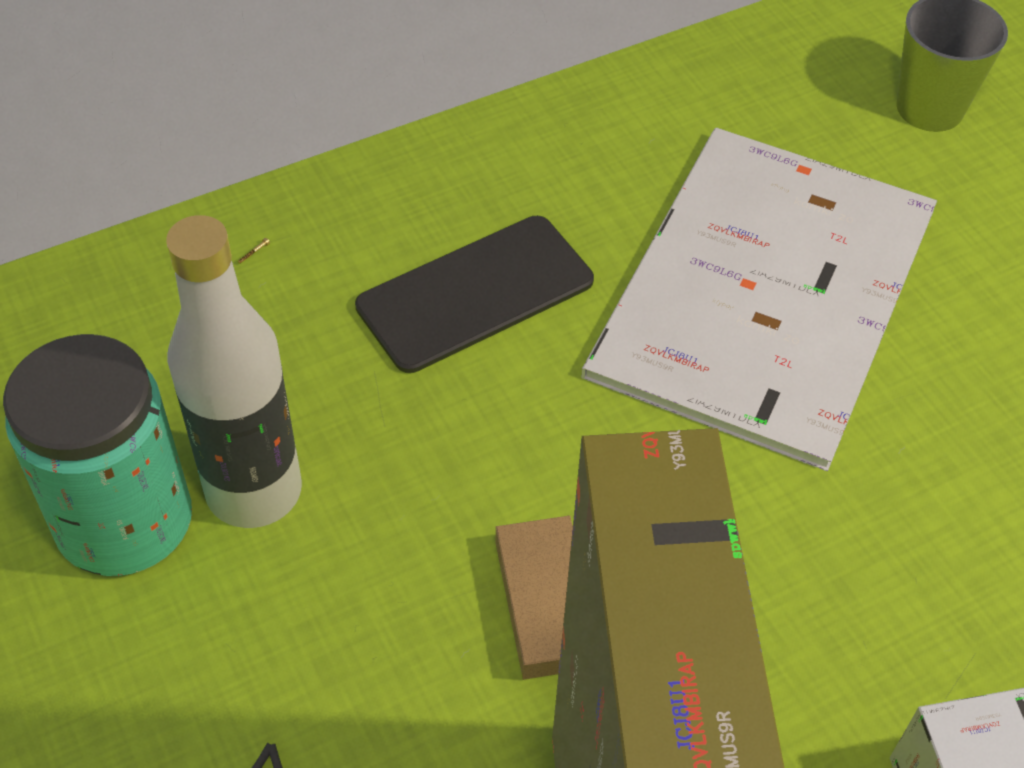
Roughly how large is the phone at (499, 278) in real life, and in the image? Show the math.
Real size ≈ 15.4 cm
Edge pixels: (376, 338), (570, 245)
Size in the image = √((570 - 376)² + (338 - 245)²) = 215 px
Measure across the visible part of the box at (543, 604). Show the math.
Real size ≈ 9.4 cm
Edge pixels: (532, 521), (554, 674)
Size in the image = √((554 - 532)² + (674 - 521)²) = 155 px
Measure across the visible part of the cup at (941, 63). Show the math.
Real size ≈ 6.3 cm
Edge pixels: (901, 59), (989, 69)
Size in the image = √((989 - 901)² + (69 - 59)²) = 89 px
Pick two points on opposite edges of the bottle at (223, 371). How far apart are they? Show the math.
Real size ≈ 5.8 cm
Edge pixels: (174, 385), (279, 357)
Size in the image = √((279 - 174)² + (385 - 357)²) = 109 px
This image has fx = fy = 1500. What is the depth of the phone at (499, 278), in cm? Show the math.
Distance from the camera = focal length · real size / size in the image = 1500 · 15.4 / 215 = 107.4 cm
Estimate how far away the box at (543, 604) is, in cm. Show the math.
Distance from the camera = focal length · real size / size in the image = 1500 · 9.4 / 155 = 91.0 cm
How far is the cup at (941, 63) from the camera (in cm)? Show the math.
Distance from the camera = focal length · real size / size in the image = 1500 · 6.3 / 89 = 106.2 cm
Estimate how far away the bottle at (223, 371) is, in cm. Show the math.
Distance from the camera = focal length · real size / size in the image = 1500 · 5.8 / 109 = 79.8 cm
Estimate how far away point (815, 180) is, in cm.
108.0
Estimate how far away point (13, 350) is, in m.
0.991
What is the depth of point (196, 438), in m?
0.848
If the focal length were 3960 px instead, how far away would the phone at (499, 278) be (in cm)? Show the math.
Distance from the camera = focal length · real size / size in the image = 3960 · 15.4 / 215 = 283.6 cm
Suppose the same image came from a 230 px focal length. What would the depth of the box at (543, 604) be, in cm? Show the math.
Distance from the camera = focal length · real size / size in the image = 230 · 9.4 / 155 = 13.9 cm
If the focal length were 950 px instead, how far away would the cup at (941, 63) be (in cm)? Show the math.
Distance from the camera = focal length · real size / size in the image = 950 · 6.3 / 89 = 67.2 cm
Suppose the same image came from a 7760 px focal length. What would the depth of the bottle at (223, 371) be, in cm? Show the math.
Distance from the camera = focal length · real size / size in the image = 7760 · 5.8 / 109 = 412.9 cm
